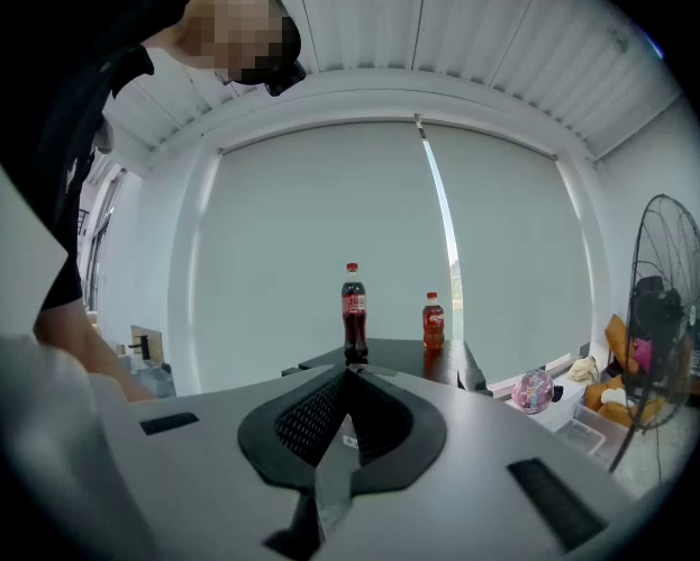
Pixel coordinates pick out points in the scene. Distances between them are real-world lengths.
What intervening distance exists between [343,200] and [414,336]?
85.4cm

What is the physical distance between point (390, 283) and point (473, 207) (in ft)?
2.406

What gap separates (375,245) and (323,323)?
50.1 centimetres

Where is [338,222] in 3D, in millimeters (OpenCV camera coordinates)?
(-63, -329, 921)

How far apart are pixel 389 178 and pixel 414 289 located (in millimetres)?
683

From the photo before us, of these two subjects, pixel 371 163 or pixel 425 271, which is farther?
pixel 371 163

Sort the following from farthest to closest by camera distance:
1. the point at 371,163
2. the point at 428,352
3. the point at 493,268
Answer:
1. the point at 371,163
2. the point at 493,268
3. the point at 428,352

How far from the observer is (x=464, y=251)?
2.794ft

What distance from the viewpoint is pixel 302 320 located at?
88.2cm

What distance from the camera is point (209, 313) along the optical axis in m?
0.925

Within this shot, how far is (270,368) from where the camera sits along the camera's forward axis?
2.839 ft

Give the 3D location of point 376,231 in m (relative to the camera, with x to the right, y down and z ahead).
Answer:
(0.148, -0.271, 0.902)

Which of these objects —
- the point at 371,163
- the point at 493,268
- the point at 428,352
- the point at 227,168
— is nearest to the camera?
the point at 428,352

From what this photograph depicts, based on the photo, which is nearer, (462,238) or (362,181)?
(462,238)

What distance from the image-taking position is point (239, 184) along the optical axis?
1.007 metres

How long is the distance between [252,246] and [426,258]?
102.0 centimetres

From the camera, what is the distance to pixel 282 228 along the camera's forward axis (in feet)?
3.087

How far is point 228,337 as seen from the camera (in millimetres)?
899

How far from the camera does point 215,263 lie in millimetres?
957

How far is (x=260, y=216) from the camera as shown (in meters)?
0.963

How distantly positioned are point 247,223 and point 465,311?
4.631 ft

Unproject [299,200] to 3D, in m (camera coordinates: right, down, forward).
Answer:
(-0.307, -0.486, 0.953)
